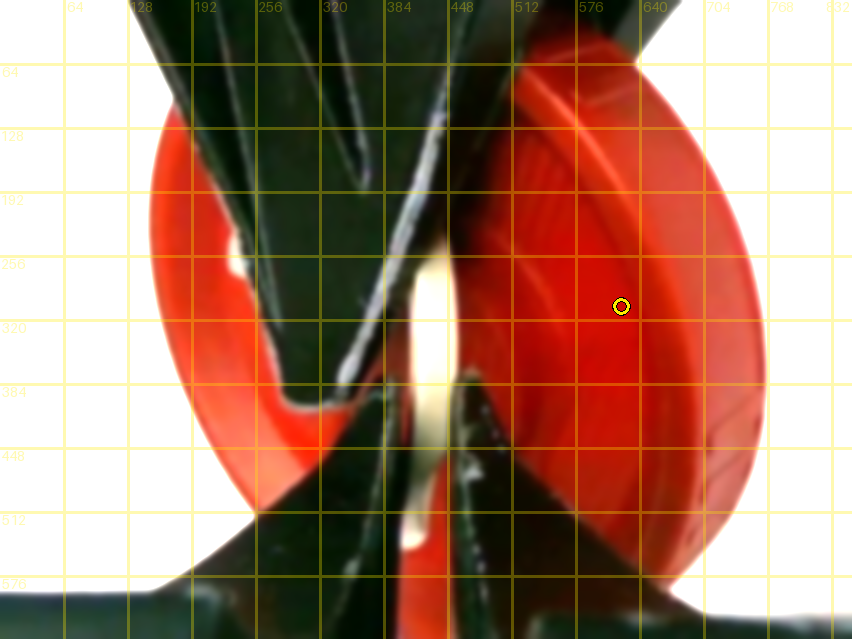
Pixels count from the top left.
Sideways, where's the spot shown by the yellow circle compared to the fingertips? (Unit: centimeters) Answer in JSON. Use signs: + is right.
{"right_cm": 2.6}
